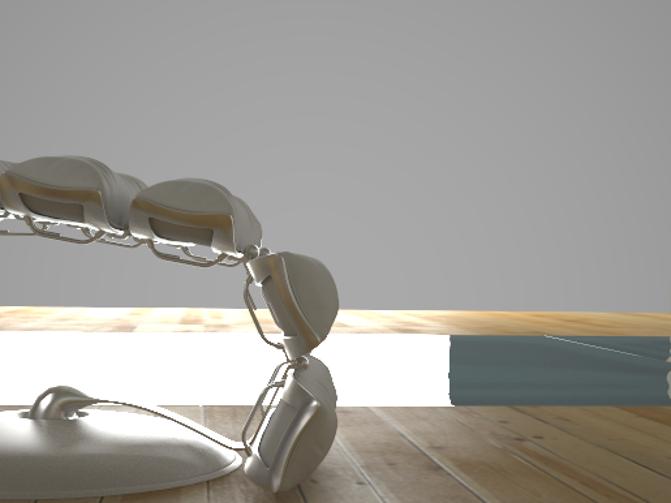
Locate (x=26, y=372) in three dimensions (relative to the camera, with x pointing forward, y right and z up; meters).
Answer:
(2.95, -0.79, -0.31)

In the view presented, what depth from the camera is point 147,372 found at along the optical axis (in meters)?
3.00

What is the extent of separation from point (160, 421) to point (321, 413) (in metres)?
0.40

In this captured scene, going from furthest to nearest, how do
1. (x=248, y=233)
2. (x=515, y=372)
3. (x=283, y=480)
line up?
1. (x=515, y=372)
2. (x=248, y=233)
3. (x=283, y=480)

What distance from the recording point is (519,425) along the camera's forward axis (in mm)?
2096

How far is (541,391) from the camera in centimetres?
267

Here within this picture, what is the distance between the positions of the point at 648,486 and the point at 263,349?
2407 mm

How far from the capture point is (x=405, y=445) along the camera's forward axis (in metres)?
1.84

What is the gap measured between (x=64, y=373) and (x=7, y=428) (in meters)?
1.42

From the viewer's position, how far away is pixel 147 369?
3.08m

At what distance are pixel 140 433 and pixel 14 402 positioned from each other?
845 mm

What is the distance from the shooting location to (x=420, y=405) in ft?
7.76

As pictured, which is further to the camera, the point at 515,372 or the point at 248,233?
the point at 515,372

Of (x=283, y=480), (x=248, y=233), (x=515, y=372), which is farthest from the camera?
(x=515, y=372)

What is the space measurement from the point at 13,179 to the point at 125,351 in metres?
2.38

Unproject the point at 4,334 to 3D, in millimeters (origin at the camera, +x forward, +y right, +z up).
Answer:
(4463, -1287, -322)

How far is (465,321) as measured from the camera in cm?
610

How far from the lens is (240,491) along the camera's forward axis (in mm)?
1443

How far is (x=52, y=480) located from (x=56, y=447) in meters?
0.07

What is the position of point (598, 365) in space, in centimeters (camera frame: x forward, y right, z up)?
(342, 77, -34)

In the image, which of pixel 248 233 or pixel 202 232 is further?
pixel 248 233

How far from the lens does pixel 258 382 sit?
9.12ft
